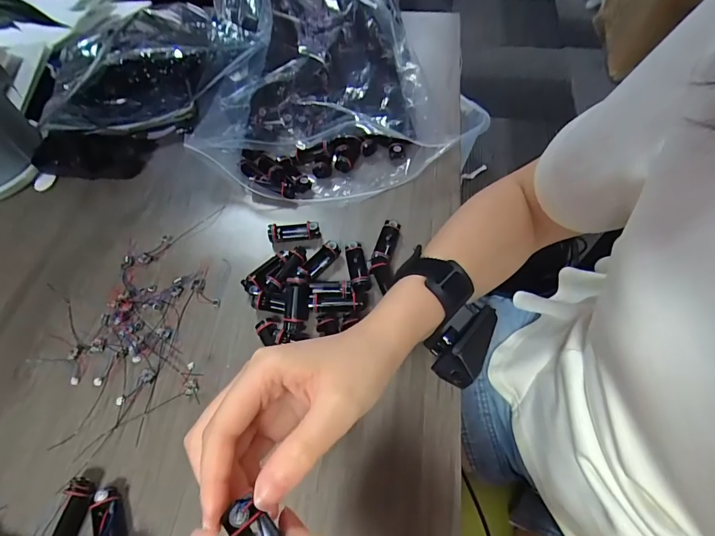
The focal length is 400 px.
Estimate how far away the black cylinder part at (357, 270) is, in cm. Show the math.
Edge pixels: (353, 242), (363, 291)
Physical span ≈ 4.7 cm
Apparent span = sqrt((363 - 353)^2 + (291 - 242)^2) = 50 px
Depth = focal length * physical span / apparent span = 400 * 4.7 / 50 = 37.6 cm
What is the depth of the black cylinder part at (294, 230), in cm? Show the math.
Edge pixels: (267, 233), (320, 229)
Physical span ≈ 5.1 cm
Apparent span = sqrt((320 - 267)^2 + (233 - 229)^2) = 53 px
Depth = focal length * physical span / apparent span = 400 * 5.1 / 53 = 38.5 cm
